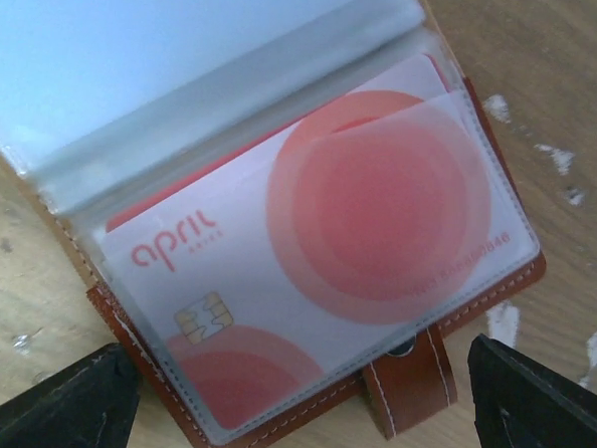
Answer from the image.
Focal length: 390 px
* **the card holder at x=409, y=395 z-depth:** 102 millimeters
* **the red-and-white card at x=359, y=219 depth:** 91 millimeters
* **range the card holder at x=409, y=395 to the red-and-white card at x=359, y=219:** 50 millimeters
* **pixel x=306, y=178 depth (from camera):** 89 millimeters
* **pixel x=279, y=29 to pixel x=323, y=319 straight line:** 66 millimeters
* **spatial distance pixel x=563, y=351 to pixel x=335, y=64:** 108 millimeters
